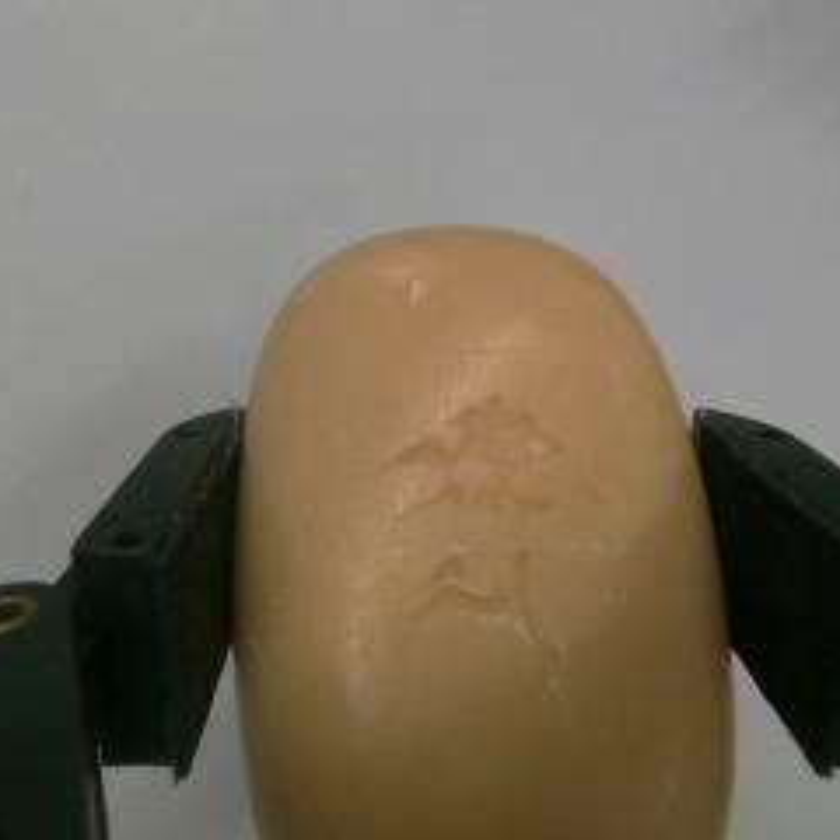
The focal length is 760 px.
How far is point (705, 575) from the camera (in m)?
0.084
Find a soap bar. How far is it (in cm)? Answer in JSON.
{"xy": [484, 635], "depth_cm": 7.4}
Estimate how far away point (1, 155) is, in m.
0.220
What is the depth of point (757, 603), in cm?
8.2
